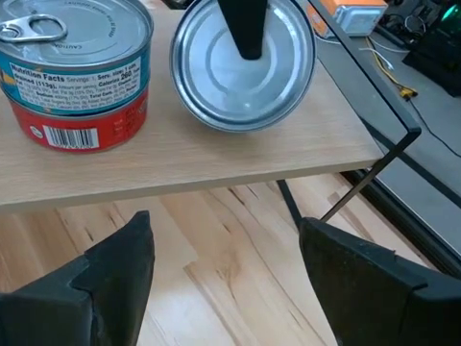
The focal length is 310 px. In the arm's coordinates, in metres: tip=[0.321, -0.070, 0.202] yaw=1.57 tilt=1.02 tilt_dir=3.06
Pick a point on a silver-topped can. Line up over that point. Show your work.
Silver-topped can: at (240, 94)
Going straight down, the gripper lands at: (180, 337)
Offset right in the picture ≈ 0.018 m
Offset up in the picture ≈ 0.107 m
Picture right, in the arm's axes = (cos(yaw), sin(yaw)) = (cos(1.57), sin(1.57)) = (0.001, 1.000)
Picture up, in the arm's axes = (-sin(yaw), cos(yaw)) = (-1.000, 0.001)
Move = offset right × picture right + offset up × picture up = 0.018 × (0.001, 1.000) + 0.107 × (-1.000, 0.001) = (-0.107, 0.018) m
New position = tip + move = (0.321, -0.070) + (-0.107, 0.018) = (0.214, -0.052) m
Distance to move = √((-0.107)² + 0.018²) = 0.109 m
Lined up before moving (within 0.02 m)? 0.109 ≥ 0.02, so no
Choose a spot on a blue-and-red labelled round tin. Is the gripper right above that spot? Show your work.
Blue-and-red labelled round tin: at (67, 46)
Going straight down, the gripper lands at: (180, 337)
Offset right in the picture ≈ -0.076 m
Offset up in the picture ≈ 0.089 m
Picture right, in the arm's axes = (cos(yaw), sin(yaw)) = (cos(1.57), sin(1.57)) = (0.001, 1.000)
Picture up, in the arm's axes = (-sin(yaw), cos(yaw)) = (-1.000, 0.001)
Move = offset right × picture right + offset up × picture up = -0.076 × (0.001, 1.000) + 0.089 × (-1.000, 0.001) = (-0.089, -0.076) m
New position = tip + move = (0.321, -0.070) + (-0.089, -0.076) = (0.232, -0.146) m
Distance to move = √((-0.089)² + (-0.076)²) = 0.117 m
Lined up (within 0.02 m)? 0.117 ≥ 0.02, so no
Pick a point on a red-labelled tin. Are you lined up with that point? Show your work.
Red-labelled tin: at (86, 134)
Going straight down, the gripper lands at: (180, 337)
Offset right in the picture ≈ -0.069 m
Offset up in the picture ≈ 0.070 m
Picture right, in the arm's axes = (cos(yaw), sin(yaw)) = (cos(1.57), sin(1.57)) = (0.001, 1.000)
Picture up, in the arm's axes = (-sin(yaw), cos(yaw)) = (-1.000, 0.001)
Move = offset right × picture right + offset up × picture up = -0.069 × (0.001, 1.000) + 0.070 × (-1.000, 0.001) = (-0.070, -0.069) m
New position = tip + move = (0.321, -0.070) + (-0.070, -0.069) = (0.251, -0.139) m
Distance to move = √((-0.070)² + (-0.069)²) = 0.098 m
Lined up (within 0.02 m)? 0.098 ≥ 0.02, so no
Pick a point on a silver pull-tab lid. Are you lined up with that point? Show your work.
Silver pull-tab lid: at (14, 32)
Going straight down, the gripper lands at: (180, 337)
Offset right in the picture ≈ -0.100 m
Offset up in the picture ≈ 0.090 m
Picture right, in the arm's axes = (cos(yaw), sin(yaw)) = (cos(1.57), sin(1.57)) = (0.001, 1.000)
Picture up, in the arm's axes = (-sin(yaw), cos(yaw)) = (-1.000, 0.001)
Move = offset right × picture right + offset up × picture up = -0.100 × (0.001, 1.000) + 0.090 × (-1.000, 0.001) = (-0.090, -0.100) m
New position = tip + move = (0.321, -0.070) + (-0.090, -0.100) = (0.231, -0.170) m
Distance to move = √((-0.090)² + (-0.100)²) = 0.135 m
Lined up (within 0.02 m)? 0.135 ≥ 0.02, so no
